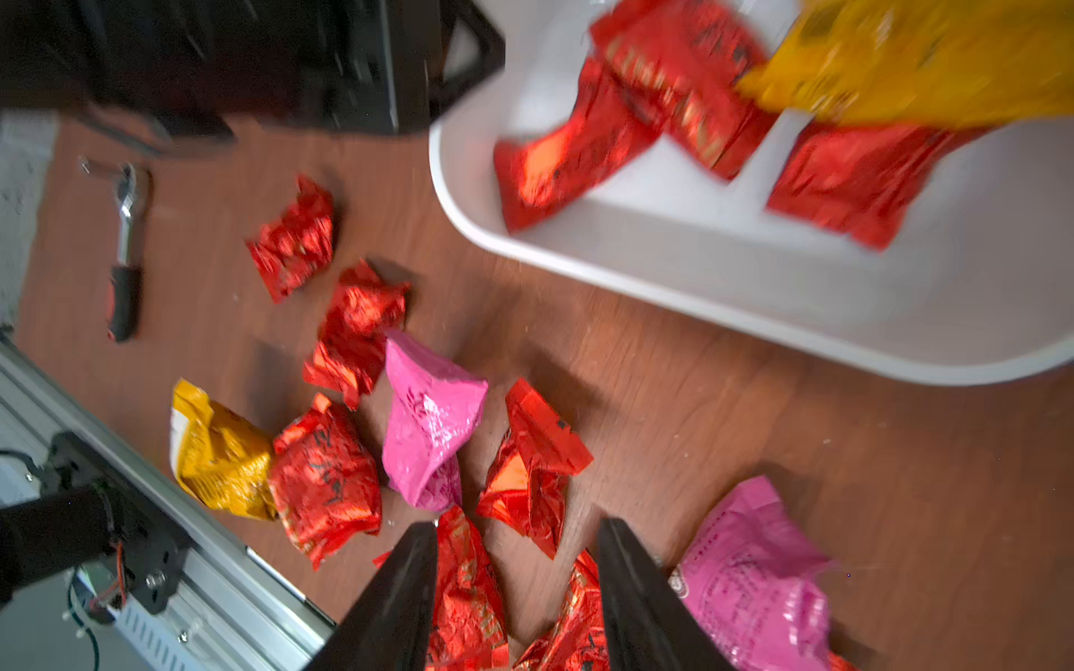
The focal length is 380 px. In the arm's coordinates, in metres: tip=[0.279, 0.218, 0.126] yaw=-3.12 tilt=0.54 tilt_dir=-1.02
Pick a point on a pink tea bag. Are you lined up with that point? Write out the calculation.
Pink tea bag: pixel (438, 403)
Where the gripper would land: (577, 441)
Gap right in the picture ≈ -0.058 m
Gap up in the picture ≈ 0.019 m
Picture right, in the arm's axes = (cos(yaw), sin(yaw)) = (cos(-3.12), sin(-3.12)) = (-1.000, -0.022)
Picture up, in the arm's axes = (-sin(yaw), cos(yaw)) = (0.022, -1.000)
Move = gap right × picture right + gap up × picture up = -0.058 × (-1.000, -0.022) + 0.019 × (0.022, -1.000) = (0.058, -0.018) m
New position = tip + move = (0.279, 0.218) + (0.058, -0.018) = (0.337, 0.200) m
Distance to move = √(0.058² + (-0.018)²) = 0.061 m
Lined up (within 0.02 m)? 0.061 ≥ 0.02, so no
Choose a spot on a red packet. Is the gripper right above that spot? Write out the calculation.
Red packet: pixel (292, 245)
Where the gripper would land: (577, 441)
Gap right in the picture ≈ -0.194 m
Gap up in the picture ≈ 0.101 m
Picture right, in the arm's axes = (cos(yaw), sin(yaw)) = (cos(-3.12), sin(-3.12)) = (-1.000, -0.022)
Picture up, in the arm's axes = (-sin(yaw), cos(yaw)) = (0.022, -1.000)
Move = gap right × picture right + gap up × picture up = -0.194 × (-1.000, -0.022) + 0.101 × (0.022, -1.000) = (0.196, -0.097) m
New position = tip + move = (0.279, 0.218) + (0.196, -0.097) = (0.475, 0.121) m
Distance to move = √(0.196² + (-0.097)²) = 0.219 m
Lined up (within 0.02 m)? 0.219 ≥ 0.02, so no
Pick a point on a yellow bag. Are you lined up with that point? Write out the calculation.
Yellow bag: pixel (221, 450)
Where the gripper would land: (577, 441)
Gap right in the picture ≈ -0.216 m
Gap up in the picture ≈ -0.021 m
Picture right, in the arm's axes = (cos(yaw), sin(yaw)) = (cos(-3.12), sin(-3.12)) = (-1.000, -0.022)
Picture up, in the arm's axes = (-sin(yaw), cos(yaw)) = (0.022, -1.000)
Move = gap right × picture right + gap up × picture up = -0.216 × (-1.000, -0.022) + (-0.021) × (0.022, -1.000) = (0.216, 0.026) m
New position = tip + move = (0.279, 0.218) + (0.216, 0.026) = (0.495, 0.244) m
Distance to move = √(0.216² + 0.026²) = 0.218 m
Lined up (within 0.02 m)? 0.218 ≥ 0.02, so no
